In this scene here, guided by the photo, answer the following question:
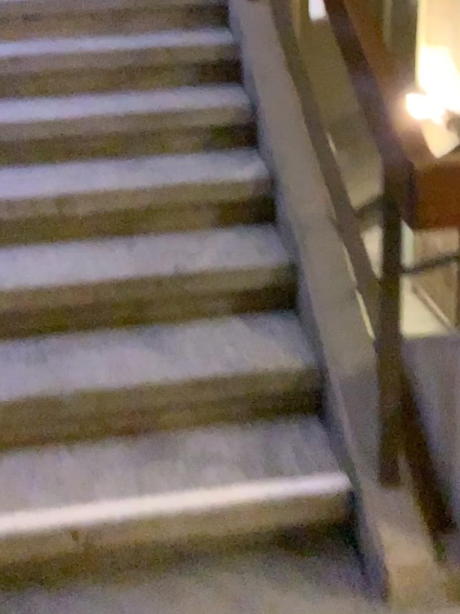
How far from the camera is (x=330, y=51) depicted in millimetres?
2292

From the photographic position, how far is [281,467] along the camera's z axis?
7.40 feet

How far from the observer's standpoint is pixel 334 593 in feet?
6.77

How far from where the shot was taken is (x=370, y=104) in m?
1.78

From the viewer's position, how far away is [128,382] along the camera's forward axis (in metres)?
2.37

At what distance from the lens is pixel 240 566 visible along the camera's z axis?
2.17m

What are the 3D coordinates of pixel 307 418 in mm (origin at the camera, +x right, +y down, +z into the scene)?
(192, 273, 2377)

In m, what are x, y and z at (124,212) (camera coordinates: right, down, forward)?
(-0.31, -0.28, 2.84)

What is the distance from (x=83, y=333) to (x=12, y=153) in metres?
0.76

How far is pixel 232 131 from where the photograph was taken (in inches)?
122

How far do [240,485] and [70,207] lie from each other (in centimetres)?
104

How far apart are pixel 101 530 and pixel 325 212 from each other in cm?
93

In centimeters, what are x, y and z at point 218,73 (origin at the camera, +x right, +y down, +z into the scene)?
(-4, -81, 329)

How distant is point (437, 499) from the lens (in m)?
2.28

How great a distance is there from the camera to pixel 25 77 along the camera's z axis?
3.26m

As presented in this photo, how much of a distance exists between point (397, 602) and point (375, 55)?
1105 millimetres
